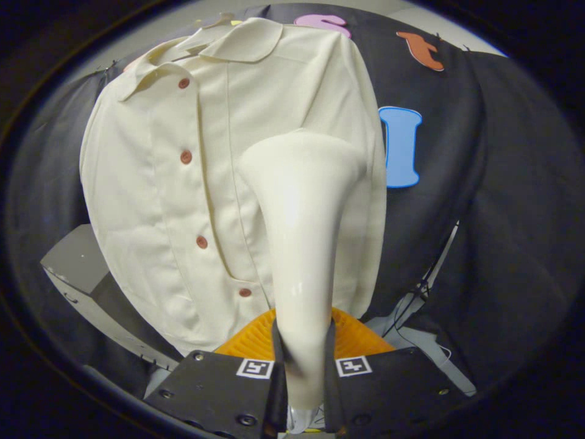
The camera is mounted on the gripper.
[request] How much distance lies between the white garment steamer at (x=304, y=244) and the cream short-sleeved shirt at (x=168, y=182), point to point? Roughly is fine.
[reply] approximately 17 centimeters
[request] Is pixel (x=371, y=323) at less than 200 centimeters from the camera?
[reply] yes
[request] Which object has the greater depth, the cream short-sleeved shirt at (x=168, y=182) or pixel (x=376, y=295)?
[reply] pixel (x=376, y=295)
